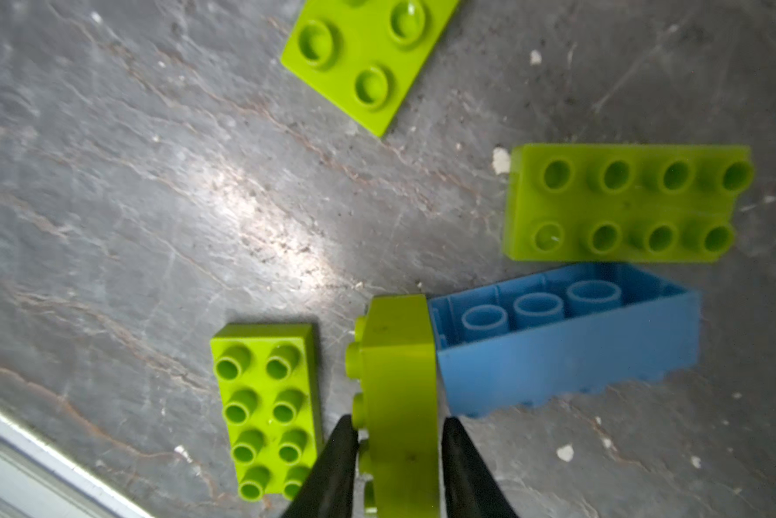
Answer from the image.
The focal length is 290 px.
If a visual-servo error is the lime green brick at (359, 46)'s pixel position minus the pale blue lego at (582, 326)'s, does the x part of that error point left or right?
Left.
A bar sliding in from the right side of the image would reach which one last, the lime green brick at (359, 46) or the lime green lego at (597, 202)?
The lime green brick.
